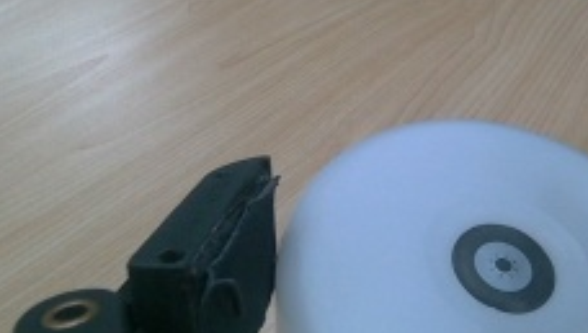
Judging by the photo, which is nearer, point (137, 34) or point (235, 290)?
point (235, 290)

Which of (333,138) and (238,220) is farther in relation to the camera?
(333,138)

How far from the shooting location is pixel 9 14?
0.36m

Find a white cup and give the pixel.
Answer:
[491, 329]

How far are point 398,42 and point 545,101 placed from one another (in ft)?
0.34

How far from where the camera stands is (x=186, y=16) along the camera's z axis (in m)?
0.37

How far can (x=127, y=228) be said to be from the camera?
251 millimetres

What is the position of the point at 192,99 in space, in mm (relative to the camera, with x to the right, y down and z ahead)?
(-53, -36, 312)

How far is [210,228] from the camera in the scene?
3.01 inches

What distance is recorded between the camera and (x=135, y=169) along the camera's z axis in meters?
0.28

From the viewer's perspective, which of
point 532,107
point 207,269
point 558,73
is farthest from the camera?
point 558,73

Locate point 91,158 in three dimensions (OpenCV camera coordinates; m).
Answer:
(-0.092, -0.004, 0.280)

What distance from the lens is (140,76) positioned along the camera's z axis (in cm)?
32.5

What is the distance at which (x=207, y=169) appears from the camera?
27.7 centimetres

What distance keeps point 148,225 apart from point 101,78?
0.355 ft

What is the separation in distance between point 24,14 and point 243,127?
16.2 cm

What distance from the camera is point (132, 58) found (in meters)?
0.34

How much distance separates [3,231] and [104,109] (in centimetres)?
8.0
